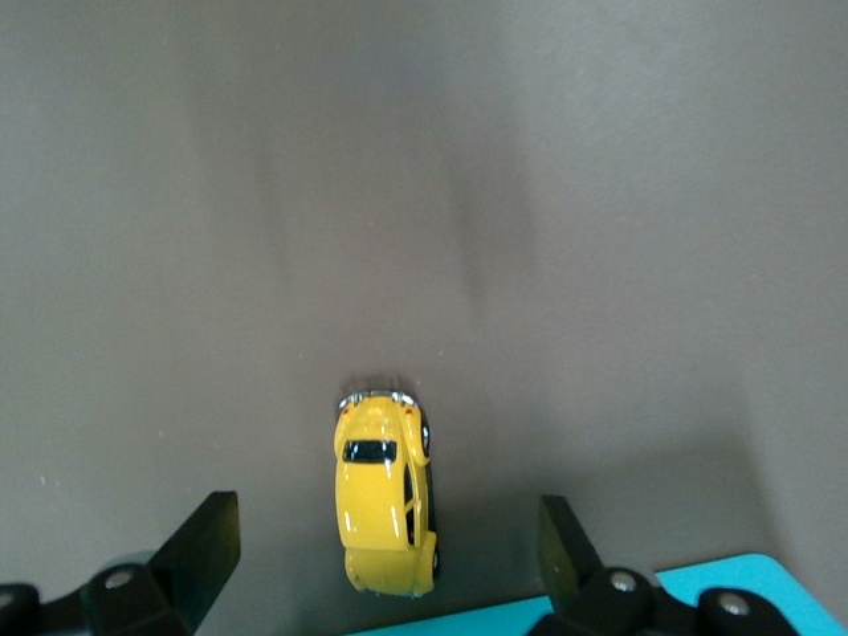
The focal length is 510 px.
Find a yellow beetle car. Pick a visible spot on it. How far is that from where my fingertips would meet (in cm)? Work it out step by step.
Where the fingertips would meet: at (393, 506), depth ≈ 16.4 cm
Yellow beetle car: at (380, 444), depth ≈ 24.7 cm
Forward = object depth - fingertip depth = 24.7 - 16.4 = 8.3 cm
Right of the fingertips ≈ -1.1 cm
Down from the fingertips ≈ 0.0 cm
Total distance = sqrt(forward^2 + right^2 + down^2) = sqrt(8.3^2 + (-1.1)^2 + 0.0^2) = 8.4 cm
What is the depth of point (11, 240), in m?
0.302
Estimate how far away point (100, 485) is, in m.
0.315
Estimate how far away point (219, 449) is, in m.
0.294
